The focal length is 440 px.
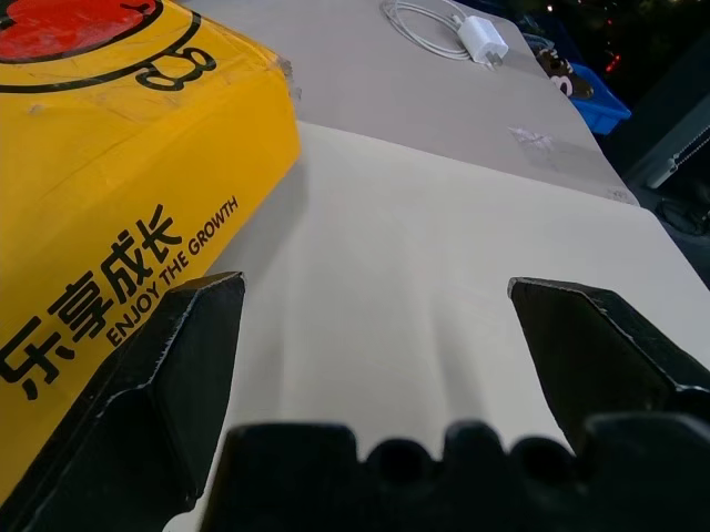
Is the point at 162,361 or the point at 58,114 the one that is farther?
the point at 58,114

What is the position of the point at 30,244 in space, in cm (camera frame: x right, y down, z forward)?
(-7.1, -0.5, 9.6)

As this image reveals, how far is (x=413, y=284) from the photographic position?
20.5 centimetres

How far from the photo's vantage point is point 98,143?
11.4 cm

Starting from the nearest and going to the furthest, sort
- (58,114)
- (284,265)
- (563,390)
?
(563,390) < (58,114) < (284,265)

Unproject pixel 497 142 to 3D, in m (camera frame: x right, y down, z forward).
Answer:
(0.115, -0.096, 0.340)

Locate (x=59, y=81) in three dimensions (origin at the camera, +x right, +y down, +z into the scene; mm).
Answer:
(-80, -51, 120)

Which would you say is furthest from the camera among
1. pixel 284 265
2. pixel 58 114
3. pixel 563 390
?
pixel 284 265

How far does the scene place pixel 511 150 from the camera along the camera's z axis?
341 millimetres

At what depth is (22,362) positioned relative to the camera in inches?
3.84

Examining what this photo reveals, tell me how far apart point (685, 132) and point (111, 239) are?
1069mm

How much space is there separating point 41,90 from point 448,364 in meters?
0.165

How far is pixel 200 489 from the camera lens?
70 mm

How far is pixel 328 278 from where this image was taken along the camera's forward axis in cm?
19.2

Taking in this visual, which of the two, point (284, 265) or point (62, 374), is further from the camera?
point (284, 265)

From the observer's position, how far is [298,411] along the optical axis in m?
0.151

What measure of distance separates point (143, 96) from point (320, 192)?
106 millimetres

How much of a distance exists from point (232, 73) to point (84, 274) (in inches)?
3.50

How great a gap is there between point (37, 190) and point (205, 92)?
64mm

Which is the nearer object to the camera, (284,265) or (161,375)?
(161,375)

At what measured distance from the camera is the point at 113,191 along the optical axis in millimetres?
113

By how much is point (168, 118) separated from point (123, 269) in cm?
4.7

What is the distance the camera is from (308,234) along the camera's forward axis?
20.4 cm
